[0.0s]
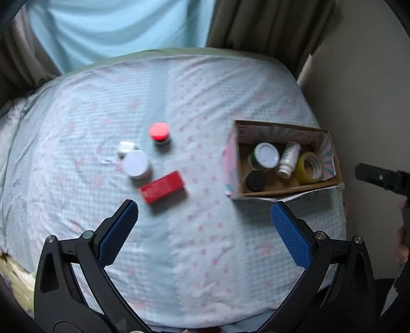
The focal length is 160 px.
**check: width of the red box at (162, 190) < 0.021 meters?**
Nope.

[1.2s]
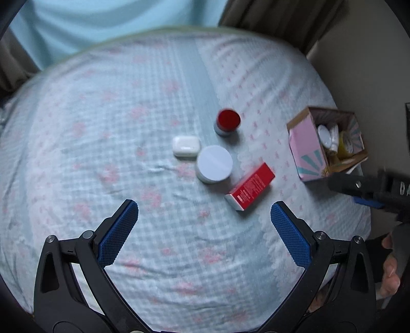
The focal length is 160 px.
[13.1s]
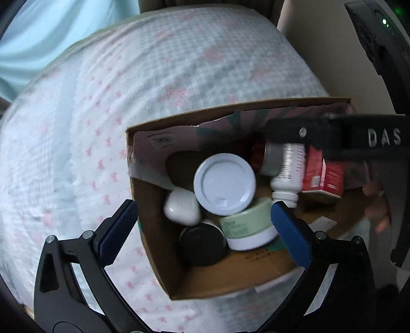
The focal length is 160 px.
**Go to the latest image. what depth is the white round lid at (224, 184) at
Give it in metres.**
0.167 meters.

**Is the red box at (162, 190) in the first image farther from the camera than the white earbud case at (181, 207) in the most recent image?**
Yep.

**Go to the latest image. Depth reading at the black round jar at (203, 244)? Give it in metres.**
0.157 meters.

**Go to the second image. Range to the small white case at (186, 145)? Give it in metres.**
0.319 meters.

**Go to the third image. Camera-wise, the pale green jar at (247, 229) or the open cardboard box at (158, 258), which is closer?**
The open cardboard box.

